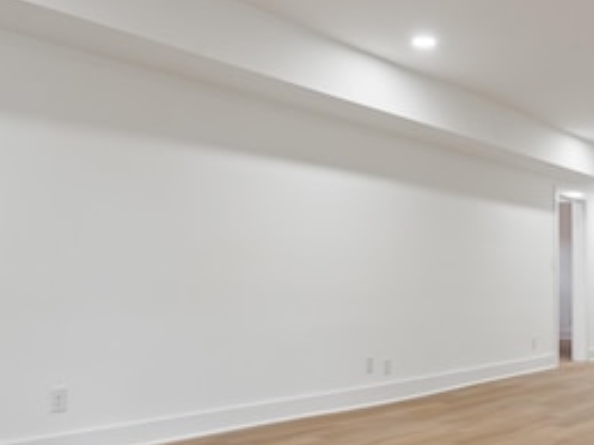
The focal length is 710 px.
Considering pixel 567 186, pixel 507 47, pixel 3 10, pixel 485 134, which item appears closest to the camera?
pixel 3 10

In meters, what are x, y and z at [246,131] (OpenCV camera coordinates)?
(-0.30, -0.60, 5.02)

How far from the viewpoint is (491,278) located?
22.6ft

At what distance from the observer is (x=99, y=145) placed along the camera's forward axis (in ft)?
14.3

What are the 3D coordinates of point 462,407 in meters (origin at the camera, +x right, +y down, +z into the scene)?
(1.30, 1.46, 5.36)

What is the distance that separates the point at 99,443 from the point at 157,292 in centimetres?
91

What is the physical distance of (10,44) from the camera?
411 cm

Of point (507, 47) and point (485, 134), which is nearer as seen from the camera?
point (507, 47)

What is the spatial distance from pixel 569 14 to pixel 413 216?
239 cm

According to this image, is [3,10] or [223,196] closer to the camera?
[3,10]

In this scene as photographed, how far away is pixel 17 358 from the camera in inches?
156

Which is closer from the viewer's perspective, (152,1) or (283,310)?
(152,1)

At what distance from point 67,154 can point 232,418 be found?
6.20ft

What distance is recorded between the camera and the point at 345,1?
14.0 feet

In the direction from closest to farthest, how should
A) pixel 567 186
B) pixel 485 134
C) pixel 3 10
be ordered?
1. pixel 3 10
2. pixel 485 134
3. pixel 567 186

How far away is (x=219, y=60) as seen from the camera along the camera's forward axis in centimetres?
432

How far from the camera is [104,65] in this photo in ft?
14.5

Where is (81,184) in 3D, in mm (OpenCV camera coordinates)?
(-1143, -192, 4258)

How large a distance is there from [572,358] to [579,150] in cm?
267

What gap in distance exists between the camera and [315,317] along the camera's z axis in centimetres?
530

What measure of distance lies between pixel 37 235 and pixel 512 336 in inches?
189

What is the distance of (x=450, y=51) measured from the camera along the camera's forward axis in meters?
5.00

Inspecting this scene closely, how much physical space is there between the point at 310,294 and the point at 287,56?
67.3 inches
